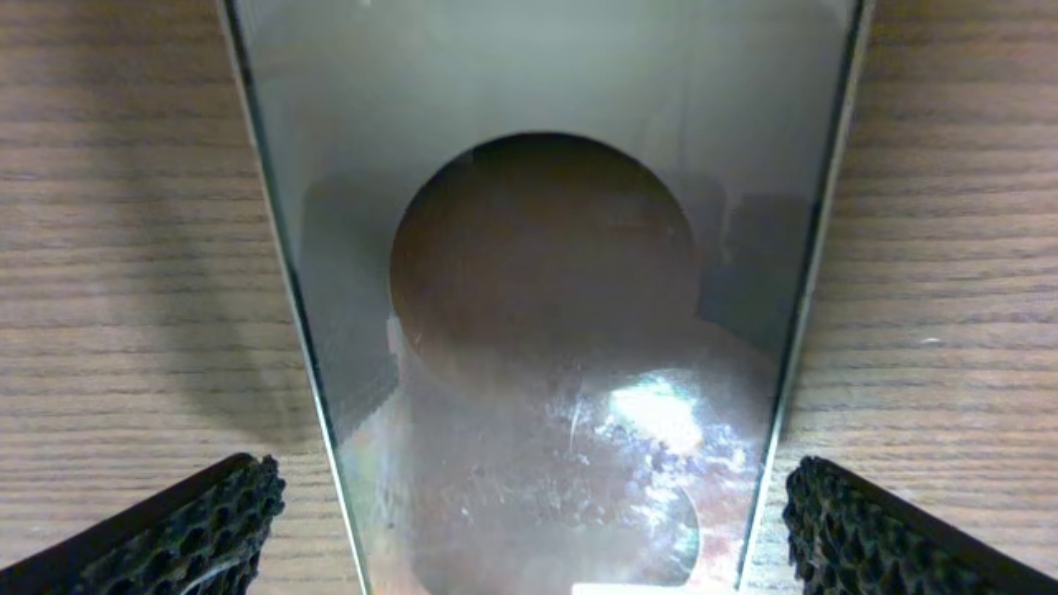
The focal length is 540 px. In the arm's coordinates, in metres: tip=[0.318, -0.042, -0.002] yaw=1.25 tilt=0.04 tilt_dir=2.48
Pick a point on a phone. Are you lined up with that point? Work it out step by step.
Phone: pixel (549, 162)
Going straight down, the gripper lands at: (527, 456)
Gap right in the image ≈ 0.003 m
Gap up in the image ≈ 0.056 m
Image right, in the arm's axes = (cos(yaw), sin(yaw)) = (cos(1.25), sin(1.25)) = (0.315, 0.949)
Image up, in the arm's axes = (-sin(yaw), cos(yaw)) = (-0.949, 0.315)
Move = gap right × image right + gap up × image up = 0.003 × (0.315, 0.949) + 0.056 × (-0.949, 0.315) = (-0.052, 0.020) m
New position = tip + move = (0.318, -0.042) + (-0.052, 0.020) = (0.266, -0.022) m
Distance to move = √((-0.052)² + 0.020²) = 0.056 m
Lined up (within 0.02 m)? 0.056 ≥ 0.02, so no
